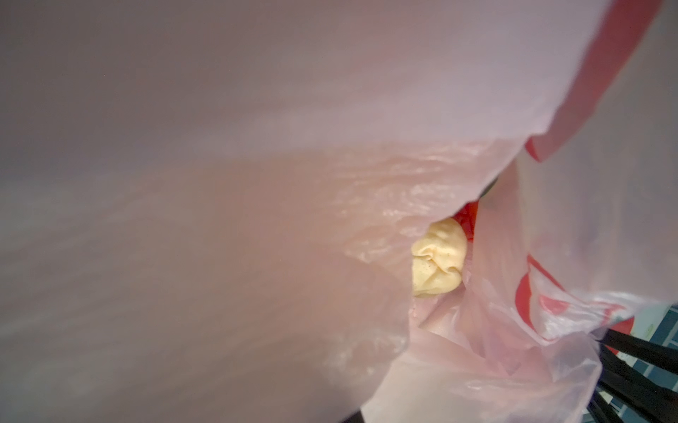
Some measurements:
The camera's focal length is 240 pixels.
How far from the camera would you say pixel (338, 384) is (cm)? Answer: Somewhere near 7.8 cm.
